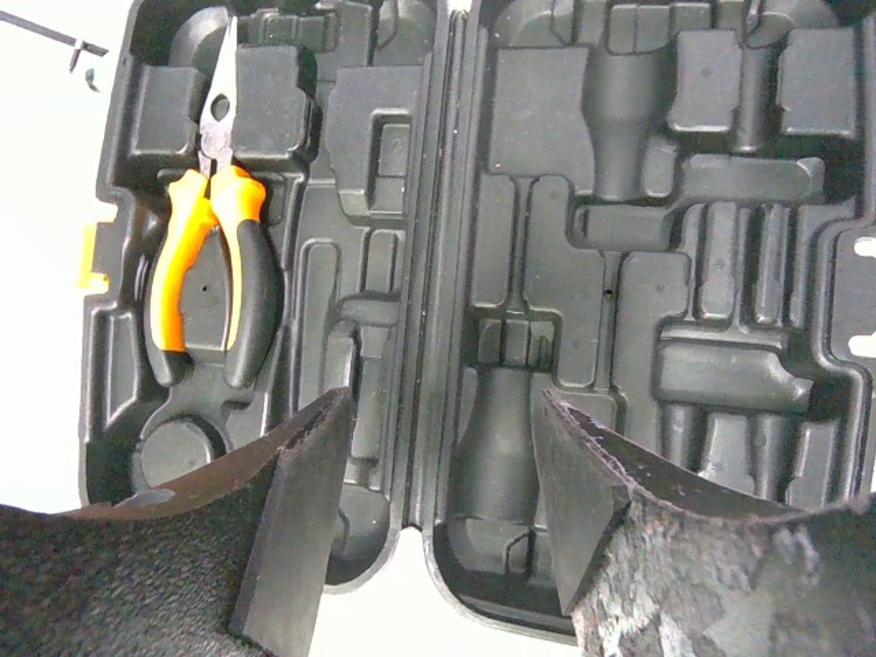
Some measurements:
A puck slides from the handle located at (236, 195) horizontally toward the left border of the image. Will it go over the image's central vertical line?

No.

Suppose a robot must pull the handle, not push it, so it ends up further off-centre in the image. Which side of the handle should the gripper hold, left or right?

Left.

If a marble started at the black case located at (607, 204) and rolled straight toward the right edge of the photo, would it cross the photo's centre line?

No.

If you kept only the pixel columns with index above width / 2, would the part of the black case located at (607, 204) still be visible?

Yes.

